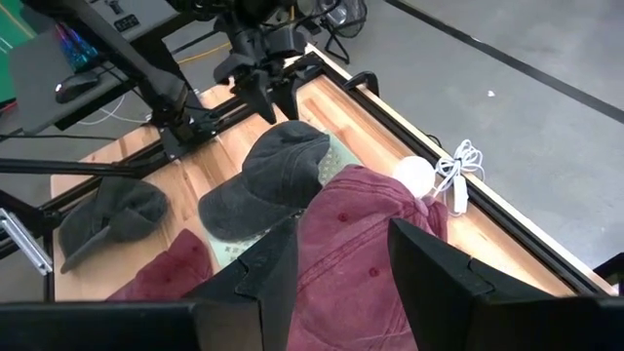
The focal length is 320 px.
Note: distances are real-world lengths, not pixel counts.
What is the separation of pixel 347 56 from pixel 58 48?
1584 mm

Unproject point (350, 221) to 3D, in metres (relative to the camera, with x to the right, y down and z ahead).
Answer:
(0.028, 0.041, 0.277)

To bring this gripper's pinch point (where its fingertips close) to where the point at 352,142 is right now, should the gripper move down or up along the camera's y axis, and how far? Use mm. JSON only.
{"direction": "up", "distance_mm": 85}

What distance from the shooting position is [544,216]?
1273 millimetres

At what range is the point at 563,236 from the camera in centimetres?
121.4

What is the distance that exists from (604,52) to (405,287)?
2326mm

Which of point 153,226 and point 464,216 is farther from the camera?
point 153,226

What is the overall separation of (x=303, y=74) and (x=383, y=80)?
128.8cm

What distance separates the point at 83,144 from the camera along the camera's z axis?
2.19 m

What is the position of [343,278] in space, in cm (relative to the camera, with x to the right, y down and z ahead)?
(2.1, 8.4, 25.9)

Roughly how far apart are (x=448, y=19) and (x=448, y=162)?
2048mm

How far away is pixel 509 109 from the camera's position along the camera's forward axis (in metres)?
1.61

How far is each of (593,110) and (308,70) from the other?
1.53 m

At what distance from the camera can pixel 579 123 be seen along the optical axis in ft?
4.86

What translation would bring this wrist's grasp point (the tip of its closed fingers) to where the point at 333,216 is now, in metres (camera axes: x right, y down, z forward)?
(0.004, 0.019, 0.176)

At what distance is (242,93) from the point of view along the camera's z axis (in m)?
0.47

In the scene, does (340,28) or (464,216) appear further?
(340,28)

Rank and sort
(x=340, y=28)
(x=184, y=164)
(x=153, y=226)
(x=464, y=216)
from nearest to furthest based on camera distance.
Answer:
(x=464, y=216), (x=153, y=226), (x=184, y=164), (x=340, y=28)

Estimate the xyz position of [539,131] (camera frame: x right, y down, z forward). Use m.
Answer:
(1.064, -0.212, 1.505)

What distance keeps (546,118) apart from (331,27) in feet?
4.48

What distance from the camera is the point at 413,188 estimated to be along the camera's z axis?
418 millimetres

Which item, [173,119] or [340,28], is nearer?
[173,119]

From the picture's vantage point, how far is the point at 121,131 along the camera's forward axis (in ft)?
6.85

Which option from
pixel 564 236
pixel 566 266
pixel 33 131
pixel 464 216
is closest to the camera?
pixel 566 266

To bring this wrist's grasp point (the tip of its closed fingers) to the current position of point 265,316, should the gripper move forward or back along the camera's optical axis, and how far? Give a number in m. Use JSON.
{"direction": "back", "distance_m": 0.047}

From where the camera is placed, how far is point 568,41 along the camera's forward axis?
5.906 feet

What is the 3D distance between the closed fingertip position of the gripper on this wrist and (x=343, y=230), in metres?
0.17
